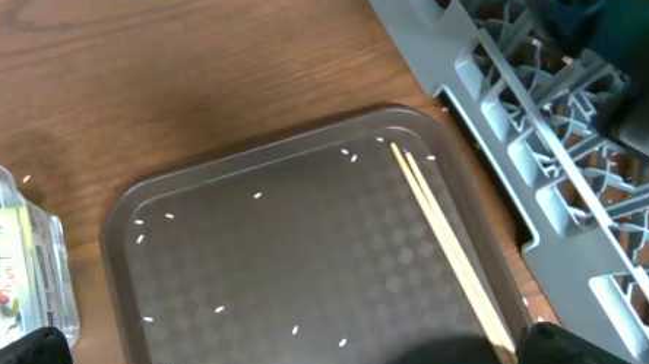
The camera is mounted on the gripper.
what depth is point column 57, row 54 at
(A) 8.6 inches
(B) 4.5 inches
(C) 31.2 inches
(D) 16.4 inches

D

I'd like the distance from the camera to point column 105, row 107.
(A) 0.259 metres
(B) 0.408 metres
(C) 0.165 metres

B

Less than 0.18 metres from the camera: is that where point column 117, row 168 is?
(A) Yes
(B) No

B

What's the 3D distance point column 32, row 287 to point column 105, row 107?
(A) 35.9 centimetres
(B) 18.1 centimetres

B

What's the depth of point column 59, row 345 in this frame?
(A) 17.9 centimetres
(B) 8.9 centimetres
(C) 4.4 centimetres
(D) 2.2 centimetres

B

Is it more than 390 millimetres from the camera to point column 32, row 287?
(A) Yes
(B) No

B

